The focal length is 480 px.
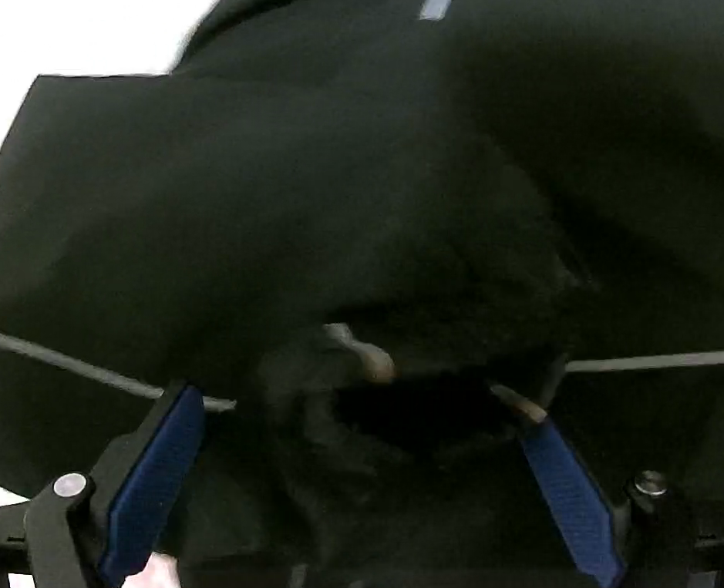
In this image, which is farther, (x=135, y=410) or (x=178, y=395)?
(x=135, y=410)

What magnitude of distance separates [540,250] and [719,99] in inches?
2.62

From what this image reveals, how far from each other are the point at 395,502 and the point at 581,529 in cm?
6.1

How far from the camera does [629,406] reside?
0.12m

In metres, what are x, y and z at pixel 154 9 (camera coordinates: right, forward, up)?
(-0.156, 0.288, 0.210)

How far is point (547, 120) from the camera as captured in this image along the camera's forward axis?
12.2cm

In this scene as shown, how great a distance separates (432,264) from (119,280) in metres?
0.10

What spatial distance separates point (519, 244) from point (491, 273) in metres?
0.01

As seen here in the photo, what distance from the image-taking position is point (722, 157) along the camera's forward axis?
0.10 m

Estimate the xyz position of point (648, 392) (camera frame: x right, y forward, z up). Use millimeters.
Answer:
(80, 115, -29)

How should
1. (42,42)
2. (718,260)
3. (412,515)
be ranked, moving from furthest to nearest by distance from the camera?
(42,42), (412,515), (718,260)

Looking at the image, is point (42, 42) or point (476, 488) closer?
point (476, 488)

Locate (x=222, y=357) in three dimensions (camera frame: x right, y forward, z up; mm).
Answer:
(-43, 143, -20)

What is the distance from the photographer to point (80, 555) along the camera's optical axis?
0.188 ft

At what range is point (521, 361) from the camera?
0.11 meters

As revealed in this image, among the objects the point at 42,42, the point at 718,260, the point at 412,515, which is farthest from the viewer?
the point at 42,42

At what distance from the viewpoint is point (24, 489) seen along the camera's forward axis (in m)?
0.14

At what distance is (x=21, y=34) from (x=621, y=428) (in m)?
0.86

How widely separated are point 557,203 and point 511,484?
0.271 feet

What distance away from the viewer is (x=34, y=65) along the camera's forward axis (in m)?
0.47

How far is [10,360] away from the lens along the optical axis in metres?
0.14

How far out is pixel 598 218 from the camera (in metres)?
0.12

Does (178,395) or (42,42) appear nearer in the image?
(178,395)
